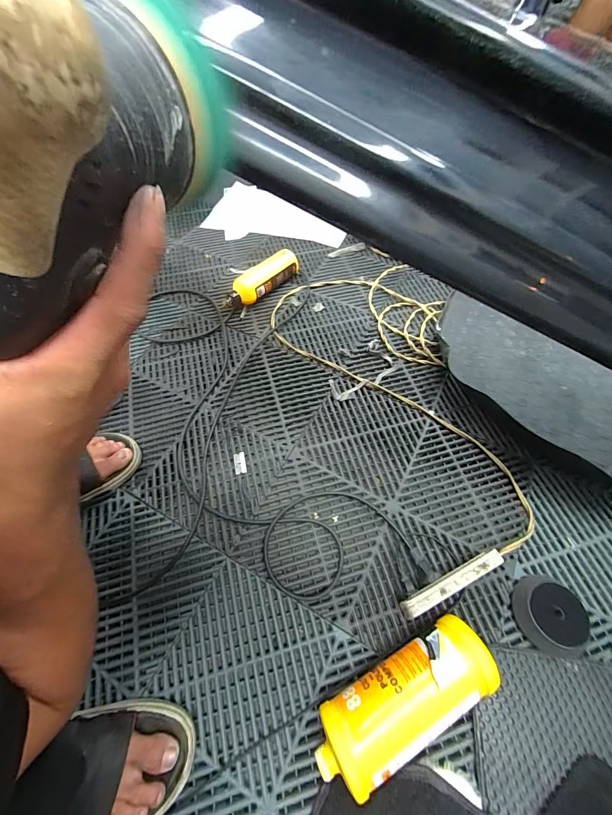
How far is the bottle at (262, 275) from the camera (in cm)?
78.8
